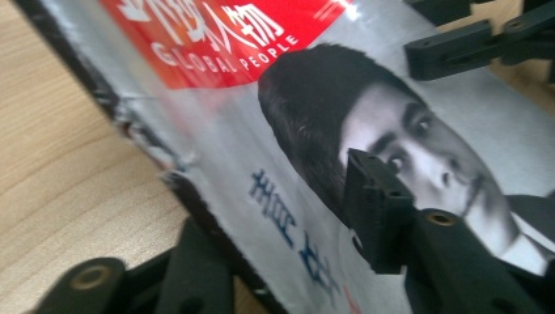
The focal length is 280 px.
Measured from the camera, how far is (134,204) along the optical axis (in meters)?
0.11

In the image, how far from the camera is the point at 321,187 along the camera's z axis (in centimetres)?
10.7

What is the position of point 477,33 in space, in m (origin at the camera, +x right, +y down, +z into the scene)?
(0.094, -0.058, 0.132)

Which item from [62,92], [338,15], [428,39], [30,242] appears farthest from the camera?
[338,15]

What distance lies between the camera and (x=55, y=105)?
0.380ft

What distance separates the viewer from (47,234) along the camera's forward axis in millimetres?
96

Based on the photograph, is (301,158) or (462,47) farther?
(462,47)

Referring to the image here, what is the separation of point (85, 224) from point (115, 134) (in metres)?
0.04

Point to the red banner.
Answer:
(216,35)

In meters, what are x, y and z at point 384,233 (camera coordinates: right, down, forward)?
(0.027, 0.019, 0.070)

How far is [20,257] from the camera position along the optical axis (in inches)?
3.63

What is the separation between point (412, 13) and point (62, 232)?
0.697 ft

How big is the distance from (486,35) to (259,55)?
0.11 metres

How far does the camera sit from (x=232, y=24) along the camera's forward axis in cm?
13.2

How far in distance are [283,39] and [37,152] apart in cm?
12.1

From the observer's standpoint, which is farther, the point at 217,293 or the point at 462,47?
the point at 462,47

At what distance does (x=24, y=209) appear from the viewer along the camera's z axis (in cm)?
9.8

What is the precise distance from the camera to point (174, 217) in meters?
0.11
